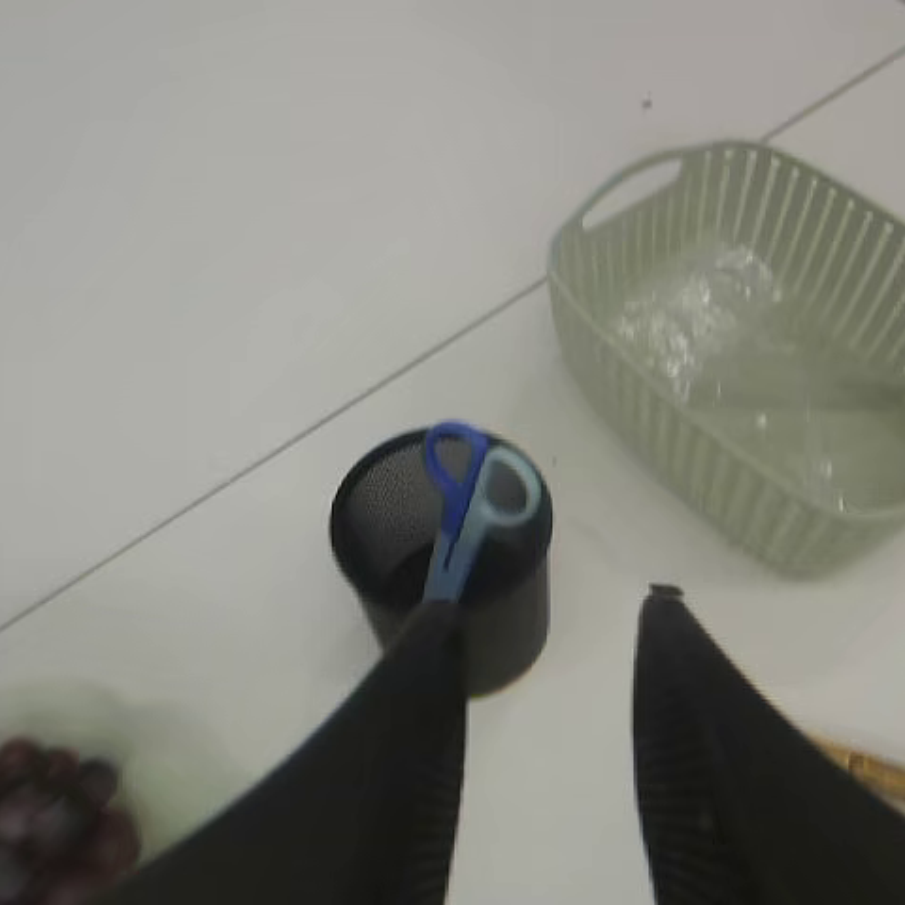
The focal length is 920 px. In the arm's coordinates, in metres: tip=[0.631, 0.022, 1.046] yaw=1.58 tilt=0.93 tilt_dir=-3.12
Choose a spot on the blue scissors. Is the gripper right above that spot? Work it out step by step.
Blue scissors: at (470, 511)
Going straight down, the gripper lands at: (551, 895)
Error right in the picture: about -0.030 m
Error up in the picture: about 0.121 m
Picture right, in the arm's axes = (cos(yaw), sin(yaw)) = (cos(1.58), sin(1.58)) = (-0.009, 1.000)
Picture up, in the arm's axes = (-sin(yaw), cos(yaw)) = (-1.000, -0.009)
Move = error right * picture right + error up * picture up = -0.030 * (-0.009, 1.000) + 0.121 * (-1.000, -0.009) = (-0.121, -0.031) m
New position = tip + move = (0.631, 0.022) + (-0.121, -0.031) = (0.510, -0.009) m
Length of the move = sqrt((-0.121)^2 + (-0.031)^2) = 0.125 m
Lined up (within 0.02 m)? 0.125 >= 0.02, so no
